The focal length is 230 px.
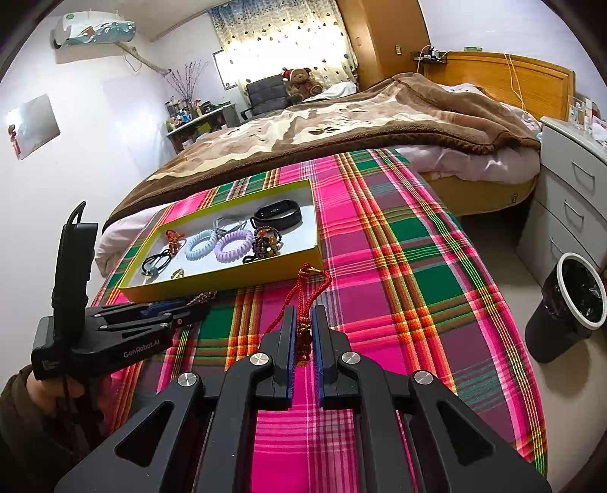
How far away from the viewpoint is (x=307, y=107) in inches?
60.04

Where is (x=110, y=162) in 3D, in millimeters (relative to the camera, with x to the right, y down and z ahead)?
(-1495, -720, 1266)

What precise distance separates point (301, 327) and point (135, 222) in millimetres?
771

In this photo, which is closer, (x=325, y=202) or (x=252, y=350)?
(x=252, y=350)

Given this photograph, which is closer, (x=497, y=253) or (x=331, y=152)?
(x=331, y=152)

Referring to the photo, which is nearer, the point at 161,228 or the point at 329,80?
the point at 161,228

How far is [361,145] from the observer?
1.720 feet

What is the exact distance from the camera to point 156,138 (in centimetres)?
184.5

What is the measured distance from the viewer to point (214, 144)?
122.1 centimetres

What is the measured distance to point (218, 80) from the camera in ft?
6.63

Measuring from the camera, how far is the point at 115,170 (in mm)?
1327

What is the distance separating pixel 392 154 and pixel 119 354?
1.528ft

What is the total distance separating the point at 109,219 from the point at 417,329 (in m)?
1.04

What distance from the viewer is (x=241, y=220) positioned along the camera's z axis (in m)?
0.34

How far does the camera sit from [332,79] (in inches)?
80.13

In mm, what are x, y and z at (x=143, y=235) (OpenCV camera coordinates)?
(-352, -43, 435)

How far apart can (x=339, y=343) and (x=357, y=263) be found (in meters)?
0.14
